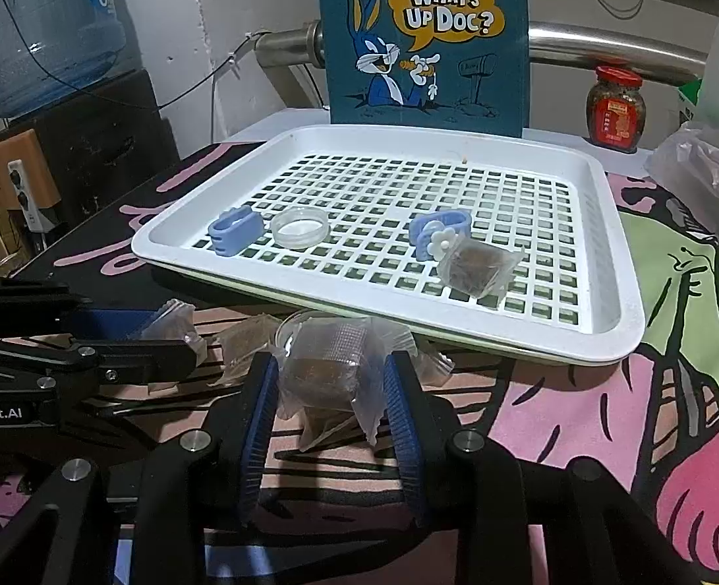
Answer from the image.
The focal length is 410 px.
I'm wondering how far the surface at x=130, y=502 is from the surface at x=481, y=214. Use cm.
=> 27.8 centimeters
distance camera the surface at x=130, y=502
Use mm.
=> 65 millimeters
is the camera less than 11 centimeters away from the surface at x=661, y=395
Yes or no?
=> no
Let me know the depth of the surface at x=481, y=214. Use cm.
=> 28.6 centimeters
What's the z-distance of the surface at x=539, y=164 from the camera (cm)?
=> 33.1 centimeters
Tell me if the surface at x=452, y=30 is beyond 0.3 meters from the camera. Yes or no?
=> yes
